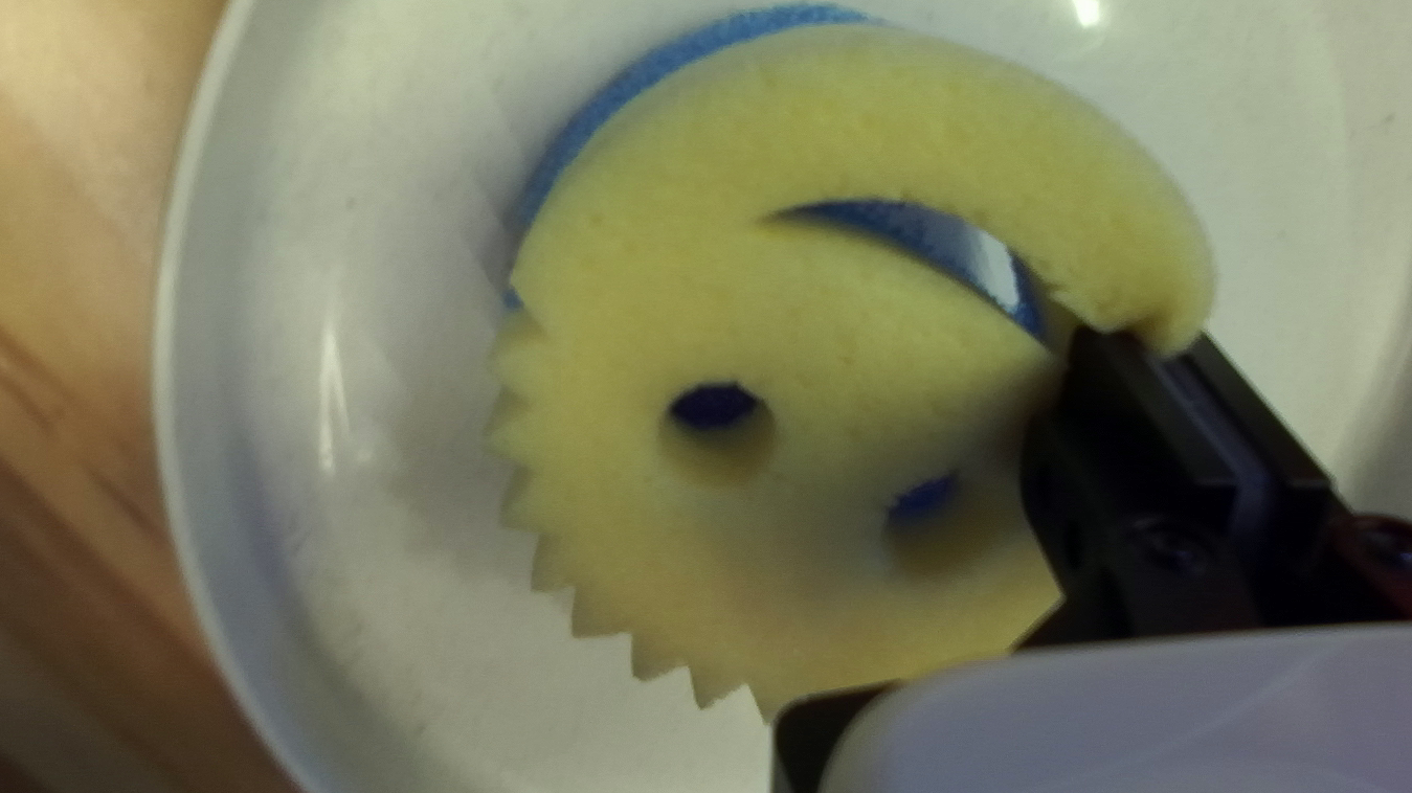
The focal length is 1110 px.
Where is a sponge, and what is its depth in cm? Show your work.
Pixel: (768, 402)
Opposite edges: (642, 676), (973, 50)
Span in the image = sqrt((973 - 642)^2 + (676 - 50)^2) = 708 px
Real span: about 9.8 cm
Distance = focal length * real span / span in the image = 1110 * 9.8 / 708 = 15.4 cm
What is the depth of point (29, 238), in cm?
15.5
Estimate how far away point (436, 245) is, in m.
0.168
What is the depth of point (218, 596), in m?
0.159
